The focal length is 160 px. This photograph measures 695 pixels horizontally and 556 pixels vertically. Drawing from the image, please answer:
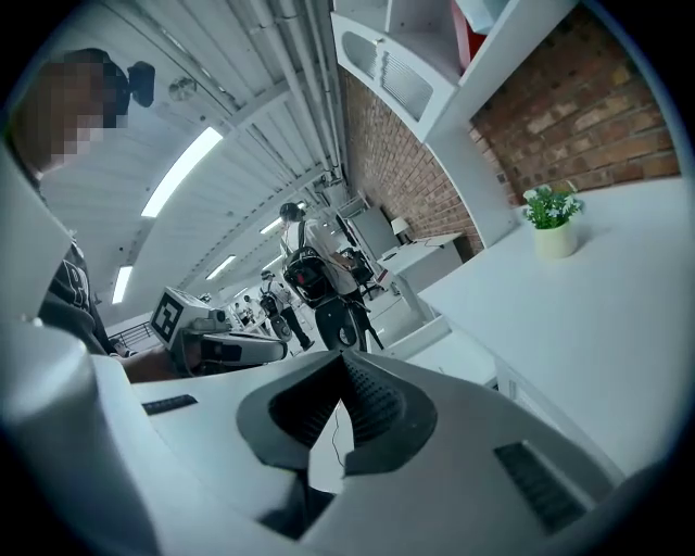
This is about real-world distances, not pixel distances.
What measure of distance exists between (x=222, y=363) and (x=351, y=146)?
2.765 m

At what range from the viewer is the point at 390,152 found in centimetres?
132.8

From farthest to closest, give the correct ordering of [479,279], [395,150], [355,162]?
[355,162] > [395,150] > [479,279]

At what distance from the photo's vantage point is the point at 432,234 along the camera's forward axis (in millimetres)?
1564

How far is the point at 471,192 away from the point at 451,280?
37.7cm

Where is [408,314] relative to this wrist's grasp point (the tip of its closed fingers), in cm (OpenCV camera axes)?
(85.2, 48.9, 188.4)

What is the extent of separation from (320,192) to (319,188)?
13.1 centimetres

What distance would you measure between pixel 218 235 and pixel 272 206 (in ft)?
4.459

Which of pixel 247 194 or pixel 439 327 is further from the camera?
pixel 247 194

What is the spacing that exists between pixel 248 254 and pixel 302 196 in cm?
218.9

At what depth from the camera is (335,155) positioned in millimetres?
2317

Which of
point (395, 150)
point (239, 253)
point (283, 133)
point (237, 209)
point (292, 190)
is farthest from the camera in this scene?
point (239, 253)

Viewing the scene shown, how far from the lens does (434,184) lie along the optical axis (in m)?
1.061

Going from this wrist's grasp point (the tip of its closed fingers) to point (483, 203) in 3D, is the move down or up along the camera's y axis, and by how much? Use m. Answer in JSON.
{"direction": "up", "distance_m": 0.339}

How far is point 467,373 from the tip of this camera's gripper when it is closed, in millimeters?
507

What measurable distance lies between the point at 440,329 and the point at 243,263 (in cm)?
486.0

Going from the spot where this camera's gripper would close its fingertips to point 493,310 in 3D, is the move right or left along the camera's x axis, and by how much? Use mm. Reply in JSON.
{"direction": "right", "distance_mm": 349}

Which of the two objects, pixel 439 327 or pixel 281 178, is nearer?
pixel 439 327

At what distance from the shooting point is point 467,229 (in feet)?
3.314

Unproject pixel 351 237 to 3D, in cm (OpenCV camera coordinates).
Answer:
(16.7, -73.1, 335.1)

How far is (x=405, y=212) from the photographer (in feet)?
6.266

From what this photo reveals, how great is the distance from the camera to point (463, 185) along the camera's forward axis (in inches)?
20.74

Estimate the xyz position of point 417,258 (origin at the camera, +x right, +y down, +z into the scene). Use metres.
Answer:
(0.557, -0.101, 1.163)

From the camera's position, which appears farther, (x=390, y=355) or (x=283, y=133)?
(x=283, y=133)

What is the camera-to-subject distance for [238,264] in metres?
4.198

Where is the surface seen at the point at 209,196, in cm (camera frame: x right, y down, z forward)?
(-204.4, -116.5, 194.9)

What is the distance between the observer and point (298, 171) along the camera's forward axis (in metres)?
2.835
